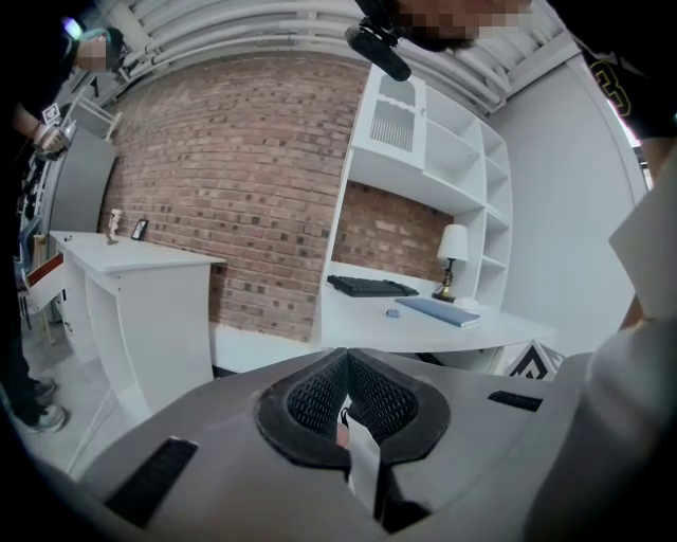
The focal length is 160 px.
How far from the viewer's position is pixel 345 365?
0.096 meters

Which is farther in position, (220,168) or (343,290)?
(220,168)

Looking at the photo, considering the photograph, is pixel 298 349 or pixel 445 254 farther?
pixel 298 349

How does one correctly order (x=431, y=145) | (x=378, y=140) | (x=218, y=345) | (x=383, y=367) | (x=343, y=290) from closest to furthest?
(x=383, y=367), (x=343, y=290), (x=378, y=140), (x=431, y=145), (x=218, y=345)

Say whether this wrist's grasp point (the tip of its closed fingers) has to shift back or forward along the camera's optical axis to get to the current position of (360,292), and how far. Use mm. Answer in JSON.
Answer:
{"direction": "forward", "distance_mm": 338}

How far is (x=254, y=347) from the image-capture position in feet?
2.642

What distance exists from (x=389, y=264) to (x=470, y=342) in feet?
2.257

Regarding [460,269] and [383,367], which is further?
[460,269]

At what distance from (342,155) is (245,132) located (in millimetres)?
607

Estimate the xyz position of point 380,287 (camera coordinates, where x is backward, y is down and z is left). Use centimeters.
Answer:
(-55.1, 6.4, -12.9)

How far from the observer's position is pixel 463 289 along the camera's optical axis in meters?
0.696

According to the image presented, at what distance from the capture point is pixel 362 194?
82.5cm

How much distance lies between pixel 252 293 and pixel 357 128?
2.974ft

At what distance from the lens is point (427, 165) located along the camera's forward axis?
0.793m

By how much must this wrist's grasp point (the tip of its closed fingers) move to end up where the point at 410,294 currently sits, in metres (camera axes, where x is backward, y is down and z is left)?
(-0.531, 0.054, -0.276)

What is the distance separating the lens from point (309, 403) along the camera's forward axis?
63 millimetres

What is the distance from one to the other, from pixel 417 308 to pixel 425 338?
205 mm

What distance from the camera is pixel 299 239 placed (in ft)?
2.640

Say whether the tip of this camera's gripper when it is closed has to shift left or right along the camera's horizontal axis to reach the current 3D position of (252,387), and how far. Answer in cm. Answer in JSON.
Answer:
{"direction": "left", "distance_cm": 4.7}

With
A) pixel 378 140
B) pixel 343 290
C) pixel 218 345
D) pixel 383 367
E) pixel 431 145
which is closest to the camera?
pixel 383 367

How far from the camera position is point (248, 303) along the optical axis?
790 millimetres

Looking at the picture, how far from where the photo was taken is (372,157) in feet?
1.750

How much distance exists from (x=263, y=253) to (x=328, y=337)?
2.435 feet

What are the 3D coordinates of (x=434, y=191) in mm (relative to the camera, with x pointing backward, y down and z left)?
(-656, -371, -430)

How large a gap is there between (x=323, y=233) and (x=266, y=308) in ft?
1.672

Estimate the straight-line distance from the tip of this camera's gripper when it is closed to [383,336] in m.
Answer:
0.112

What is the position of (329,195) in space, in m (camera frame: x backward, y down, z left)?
(-0.806, -0.394, 0.074)
